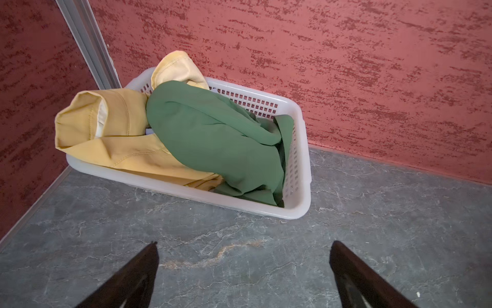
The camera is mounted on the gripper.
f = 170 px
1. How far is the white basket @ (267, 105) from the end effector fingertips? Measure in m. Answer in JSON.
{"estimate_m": 0.346}
